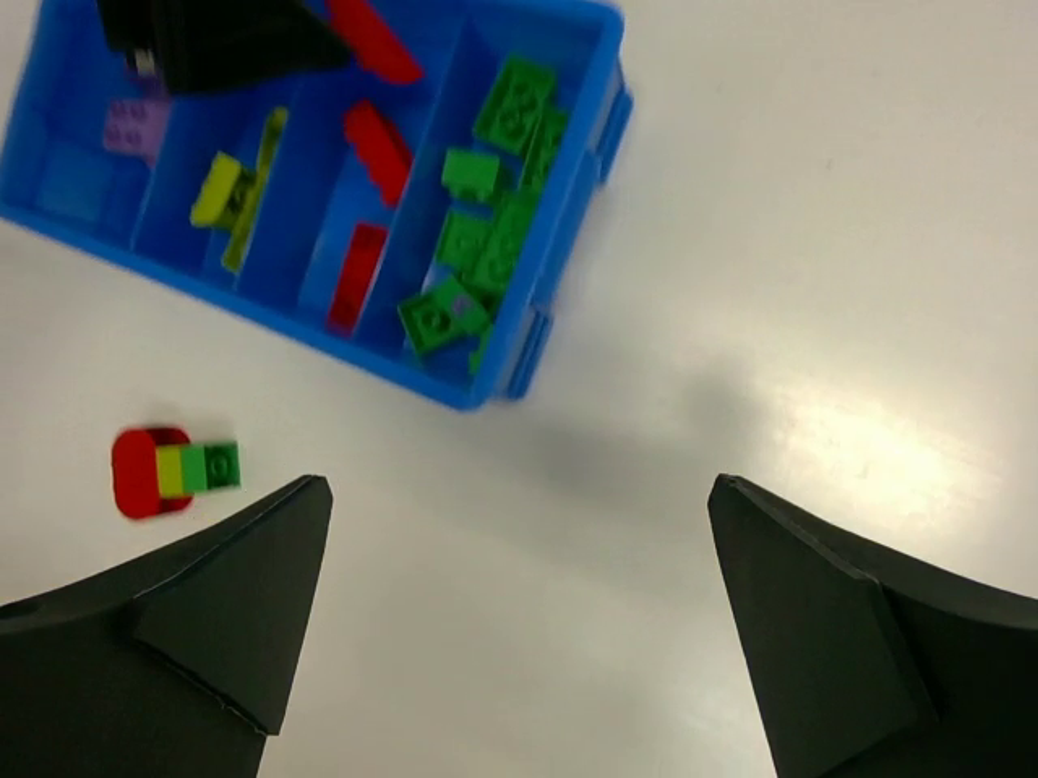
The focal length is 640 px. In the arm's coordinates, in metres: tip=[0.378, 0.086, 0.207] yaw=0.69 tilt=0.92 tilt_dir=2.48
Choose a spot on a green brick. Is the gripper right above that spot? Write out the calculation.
Green brick: at (524, 88)
Going straight down, the gripper lands at: (630, 445)
Gap right in the picture ~ -0.053 m
Gap up in the picture ~ 0.199 m
Picture right, in the arm's axes = (cos(yaw), sin(yaw)) = (cos(0.69), sin(0.69)) = (0.771, 0.637)
Picture up, in the arm's axes = (-sin(yaw), cos(yaw)) = (-0.637, 0.771)
Move = gap right * picture right + gap up * picture up = -0.053 * (0.771, 0.637) + 0.199 * (-0.637, 0.771) = (-0.168, 0.120) m
Target = tip + move = (0.378, 0.086) + (-0.168, 0.120) = (0.210, 0.206) m
Distance to move = sqrt((-0.168)**2 + 0.120**2) = 0.206 m
Lined up (within 0.02 m)? 0.206 >= 0.02, so no
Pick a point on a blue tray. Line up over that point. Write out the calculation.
Blue tray: at (120, 209)
Going straight down, the gripper lands at: (630, 445)
Gap right in the picture ~ -0.357 m
Gap up in the picture ~ 0.165 m
Picture right, in the arm's axes = (cos(yaw), sin(yaw)) = (cos(0.69), sin(0.69)) = (0.771, 0.637)
Picture up, in the arm's axes = (-sin(yaw), cos(yaw)) = (-0.637, 0.771)
Move = gap right * picture right + gap up * picture up = -0.357 * (0.771, 0.637) + 0.165 * (-0.637, 0.771) = (-0.380, -0.100) m
Target = tip + move = (0.378, 0.086) + (-0.380, -0.100) = (-0.002, -0.014) m
Distance to move = sqrt((-0.380)**2 + (-0.100)**2) = 0.393 m
Lined up before moving (within 0.02 m)? 0.393 >= 0.02, so no
